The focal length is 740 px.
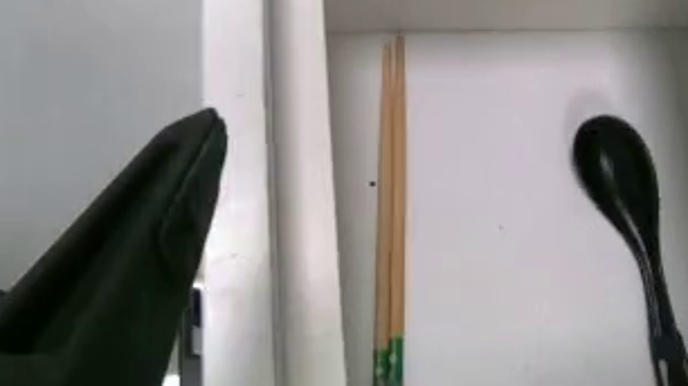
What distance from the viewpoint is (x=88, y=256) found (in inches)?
3.64

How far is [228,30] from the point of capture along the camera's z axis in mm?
183

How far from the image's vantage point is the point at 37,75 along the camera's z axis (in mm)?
783

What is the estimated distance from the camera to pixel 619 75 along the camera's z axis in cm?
36.9

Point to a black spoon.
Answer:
(644, 265)

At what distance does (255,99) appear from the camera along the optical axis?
0.587 feet

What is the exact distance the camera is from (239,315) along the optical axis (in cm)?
16.6
